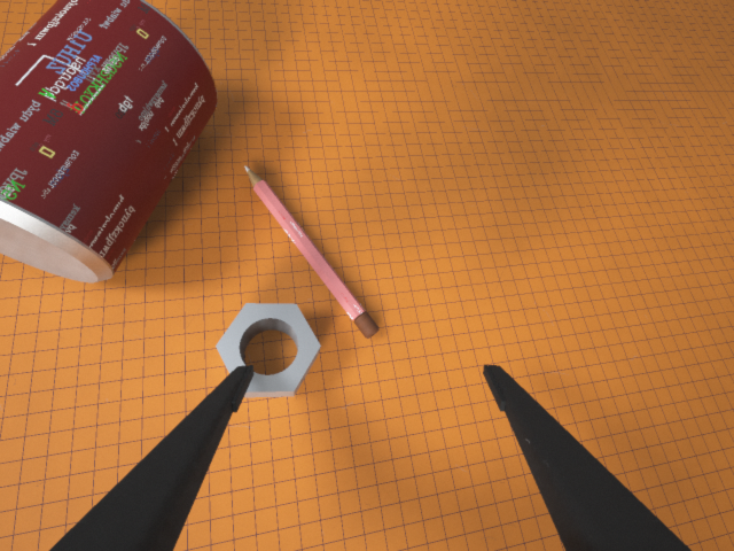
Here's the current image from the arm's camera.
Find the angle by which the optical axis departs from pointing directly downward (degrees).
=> 24°
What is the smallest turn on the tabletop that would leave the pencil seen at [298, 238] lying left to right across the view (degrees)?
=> 52°
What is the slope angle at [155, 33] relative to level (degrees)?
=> 34°
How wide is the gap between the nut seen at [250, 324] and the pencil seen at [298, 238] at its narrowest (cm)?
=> 2.1 cm
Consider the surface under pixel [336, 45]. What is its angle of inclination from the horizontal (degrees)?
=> 0°
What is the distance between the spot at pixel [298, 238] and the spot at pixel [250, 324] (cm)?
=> 5.5 cm
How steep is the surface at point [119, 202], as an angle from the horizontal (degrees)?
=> 72°
